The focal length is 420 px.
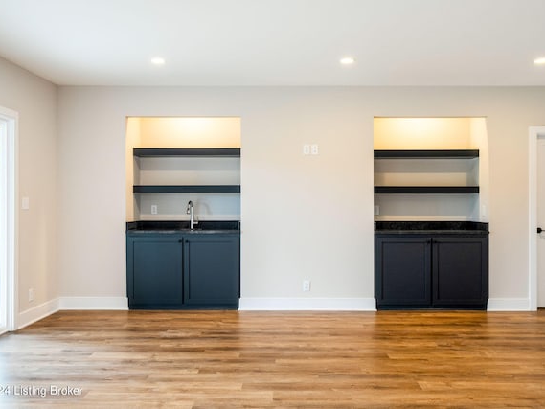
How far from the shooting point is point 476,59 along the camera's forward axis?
3796 mm

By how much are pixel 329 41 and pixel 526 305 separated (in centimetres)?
362

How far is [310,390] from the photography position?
8.72 ft

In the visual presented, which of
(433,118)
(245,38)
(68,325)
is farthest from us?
(433,118)

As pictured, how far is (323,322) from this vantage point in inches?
166

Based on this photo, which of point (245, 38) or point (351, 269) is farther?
point (351, 269)

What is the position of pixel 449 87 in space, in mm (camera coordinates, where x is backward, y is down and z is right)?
(-4691, -1320, 2003)

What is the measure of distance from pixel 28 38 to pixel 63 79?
1.20 m

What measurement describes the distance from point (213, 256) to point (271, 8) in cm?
272

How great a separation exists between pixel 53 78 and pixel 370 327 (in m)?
4.14

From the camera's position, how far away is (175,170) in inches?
201

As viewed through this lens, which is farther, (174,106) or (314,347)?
(174,106)

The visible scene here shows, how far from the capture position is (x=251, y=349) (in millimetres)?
3430

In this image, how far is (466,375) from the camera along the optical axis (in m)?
2.85

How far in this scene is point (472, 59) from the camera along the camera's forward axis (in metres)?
3.80

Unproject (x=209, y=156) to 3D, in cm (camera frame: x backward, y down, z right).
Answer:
(-503, -57, -75)

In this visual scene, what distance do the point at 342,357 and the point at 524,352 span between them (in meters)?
1.47

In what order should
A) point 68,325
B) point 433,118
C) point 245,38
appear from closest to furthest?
point 245,38, point 68,325, point 433,118

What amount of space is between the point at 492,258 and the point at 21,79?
5.25 m

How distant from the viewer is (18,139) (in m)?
4.08

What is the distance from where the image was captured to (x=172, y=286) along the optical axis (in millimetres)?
4670

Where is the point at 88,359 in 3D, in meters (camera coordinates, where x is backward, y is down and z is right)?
(-3.22, 1.18, -1.40)
